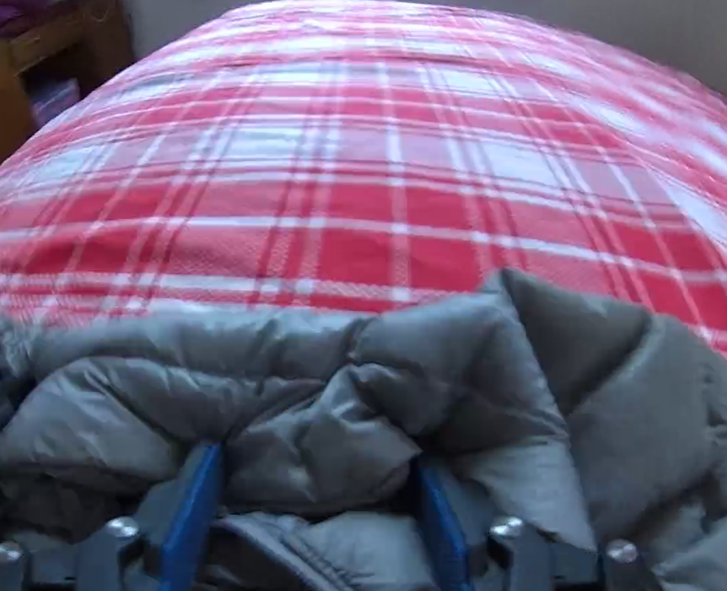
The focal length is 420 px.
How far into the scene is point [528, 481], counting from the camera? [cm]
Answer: Roughly 8.9 cm from the viewpoint.
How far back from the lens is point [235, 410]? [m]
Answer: Depth: 0.103 m.
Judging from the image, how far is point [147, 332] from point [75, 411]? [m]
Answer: Roughly 0.033 m.
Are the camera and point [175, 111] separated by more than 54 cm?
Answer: No.
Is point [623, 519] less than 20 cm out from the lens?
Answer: Yes.
